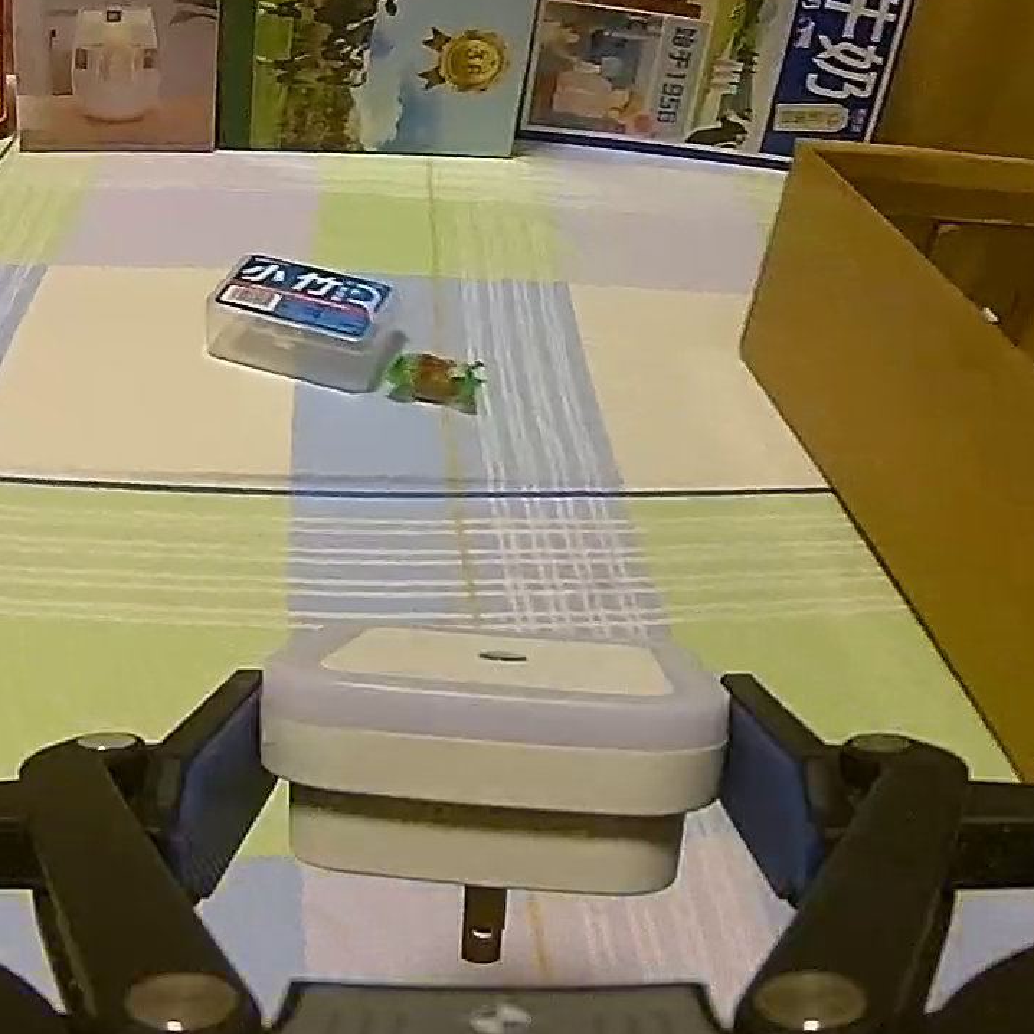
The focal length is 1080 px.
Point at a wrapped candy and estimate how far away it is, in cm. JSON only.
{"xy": [437, 378], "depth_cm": 49.6}
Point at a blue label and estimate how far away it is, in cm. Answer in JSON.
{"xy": [304, 320], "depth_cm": 48.5}
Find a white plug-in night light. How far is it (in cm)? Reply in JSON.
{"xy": [491, 738], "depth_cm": 12.4}
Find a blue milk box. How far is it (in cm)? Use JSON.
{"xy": [736, 18], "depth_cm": 70.4}
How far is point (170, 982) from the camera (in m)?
0.061
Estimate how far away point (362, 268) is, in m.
0.583
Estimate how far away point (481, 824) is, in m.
0.129
